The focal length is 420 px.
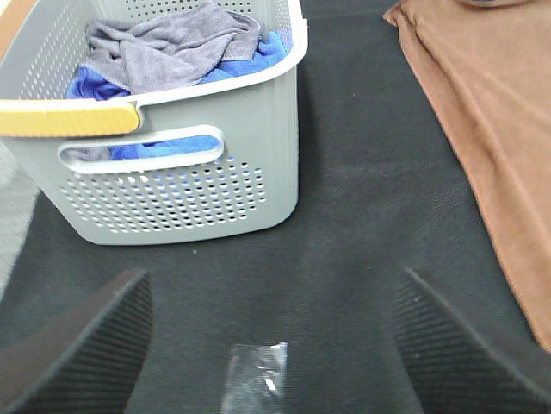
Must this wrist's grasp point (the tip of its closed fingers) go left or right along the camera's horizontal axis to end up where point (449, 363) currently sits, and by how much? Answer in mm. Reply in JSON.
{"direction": "right", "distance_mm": 37}

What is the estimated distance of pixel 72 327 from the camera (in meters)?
0.085

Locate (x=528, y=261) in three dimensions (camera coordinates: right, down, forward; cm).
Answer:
(22.9, 6.6, 38.6)

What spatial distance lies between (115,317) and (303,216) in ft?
1.152

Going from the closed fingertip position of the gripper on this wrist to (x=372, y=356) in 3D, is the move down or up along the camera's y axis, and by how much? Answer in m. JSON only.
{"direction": "down", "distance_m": 0.104}

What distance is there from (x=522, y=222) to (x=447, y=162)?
0.319ft

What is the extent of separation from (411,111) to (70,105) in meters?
0.395

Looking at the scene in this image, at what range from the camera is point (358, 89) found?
56.5cm

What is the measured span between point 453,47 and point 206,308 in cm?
48.9

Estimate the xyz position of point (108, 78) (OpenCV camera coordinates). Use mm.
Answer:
(-197, -130, 508)

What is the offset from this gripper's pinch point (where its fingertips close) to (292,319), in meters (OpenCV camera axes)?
(0.016, 0.082, 0.250)

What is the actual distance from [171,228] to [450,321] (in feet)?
1.106

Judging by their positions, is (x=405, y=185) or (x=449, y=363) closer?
(x=449, y=363)

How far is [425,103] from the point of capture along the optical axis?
0.537m

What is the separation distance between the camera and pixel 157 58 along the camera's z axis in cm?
52.7

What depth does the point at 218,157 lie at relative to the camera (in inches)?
12.89

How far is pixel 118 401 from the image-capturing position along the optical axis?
0.098 meters

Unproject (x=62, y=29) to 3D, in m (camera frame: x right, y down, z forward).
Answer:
(-0.238, -0.178, 0.482)

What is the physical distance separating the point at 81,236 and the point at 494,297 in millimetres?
400

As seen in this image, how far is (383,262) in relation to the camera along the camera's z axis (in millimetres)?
399

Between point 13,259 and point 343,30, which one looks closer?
point 13,259

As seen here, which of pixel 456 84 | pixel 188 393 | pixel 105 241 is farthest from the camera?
pixel 456 84

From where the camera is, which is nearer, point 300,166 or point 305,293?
point 305,293

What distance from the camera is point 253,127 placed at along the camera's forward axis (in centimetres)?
31.7

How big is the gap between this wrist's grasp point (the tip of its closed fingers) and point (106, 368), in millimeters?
47

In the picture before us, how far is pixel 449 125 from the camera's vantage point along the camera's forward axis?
50.6cm

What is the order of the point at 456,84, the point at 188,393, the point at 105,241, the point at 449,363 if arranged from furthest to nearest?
the point at 456,84
the point at 105,241
the point at 188,393
the point at 449,363
